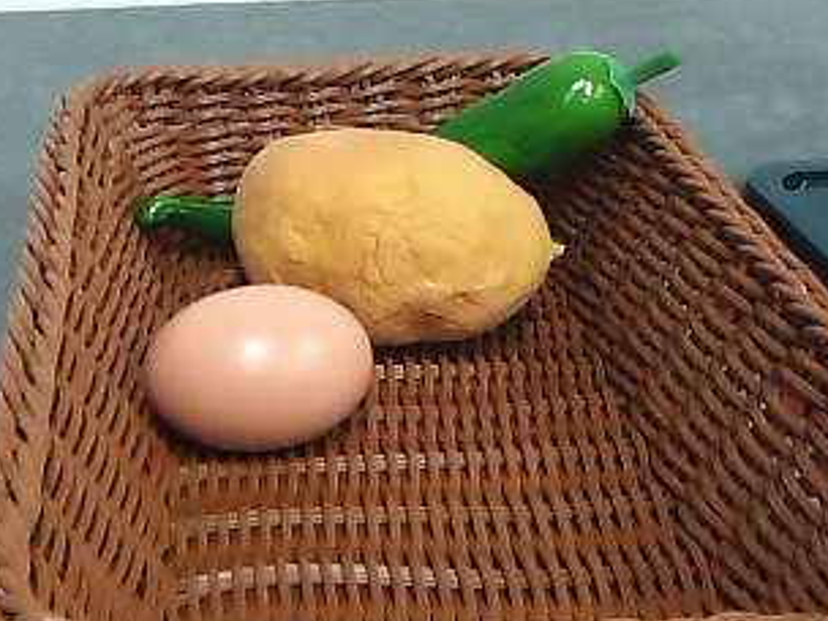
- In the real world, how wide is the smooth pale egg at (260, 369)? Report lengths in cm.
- Just about 5.9 cm.
